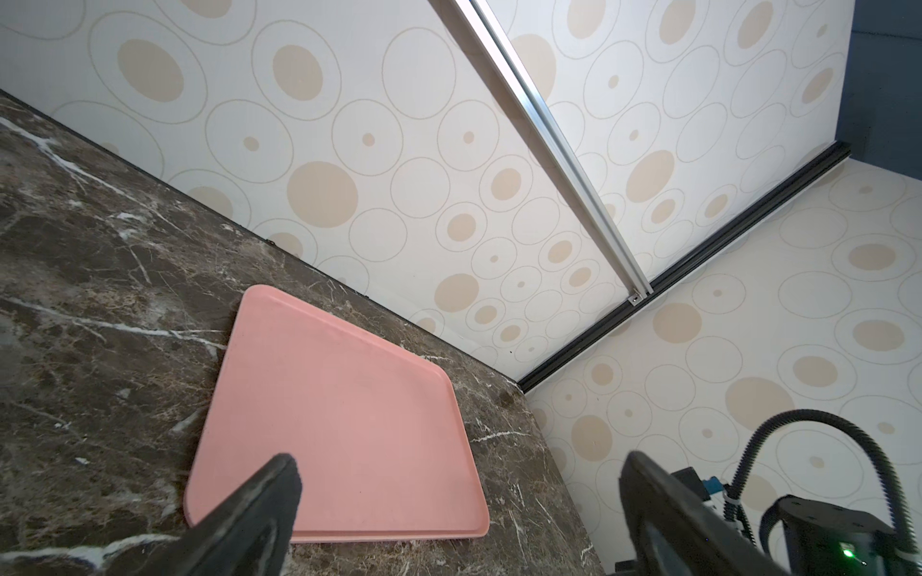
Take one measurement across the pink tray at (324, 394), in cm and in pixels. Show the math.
Real span ≈ 27.6 cm
Edges: (327, 541), (385, 340)
Span in pixels = √((385 − 327)² + (541 − 340)²) = 209 px
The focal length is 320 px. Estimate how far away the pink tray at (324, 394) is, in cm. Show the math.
Depth = focal length × real span / span in pixels = 320 × 27.6 / 209 = 42.3 cm
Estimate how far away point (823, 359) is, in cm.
63.0
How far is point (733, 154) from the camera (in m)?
0.687
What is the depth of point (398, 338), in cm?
60.6
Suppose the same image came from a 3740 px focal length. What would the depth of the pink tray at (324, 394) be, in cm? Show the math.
Depth = focal length × real span / span in pixels = 3740 × 27.6 / 209 = 493.9 cm
